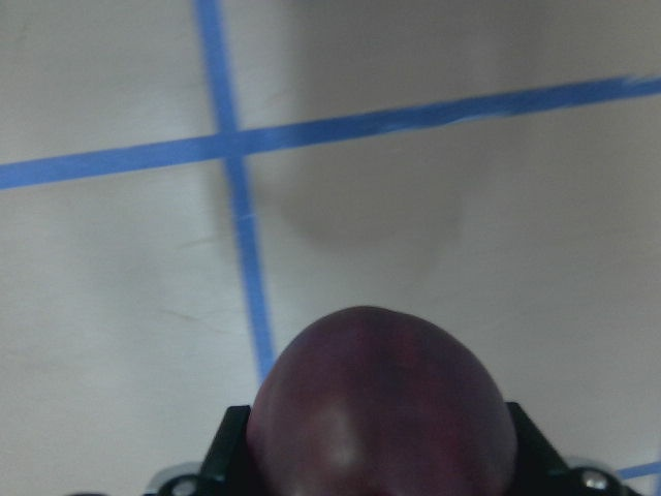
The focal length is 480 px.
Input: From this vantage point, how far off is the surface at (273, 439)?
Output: 133 millimeters
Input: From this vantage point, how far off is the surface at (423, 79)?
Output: 198 millimeters
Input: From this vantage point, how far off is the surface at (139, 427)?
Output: 246 millimeters
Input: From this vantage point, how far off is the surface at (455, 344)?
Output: 157 millimeters
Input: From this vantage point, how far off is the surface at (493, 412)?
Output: 136 millimeters
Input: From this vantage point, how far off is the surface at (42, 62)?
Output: 179 millimeters
